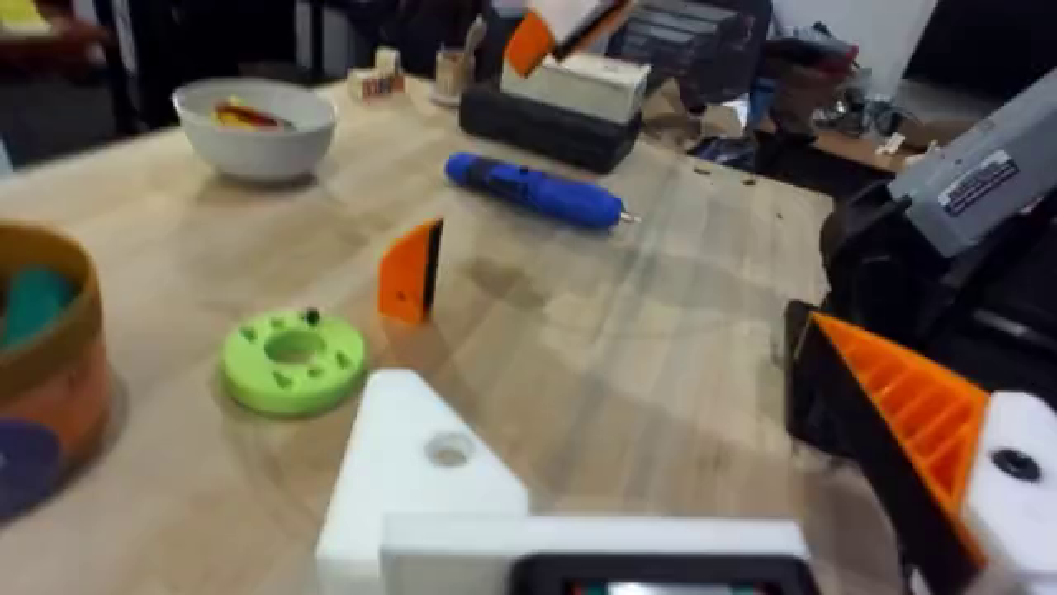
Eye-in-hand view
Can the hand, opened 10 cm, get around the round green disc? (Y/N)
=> Y
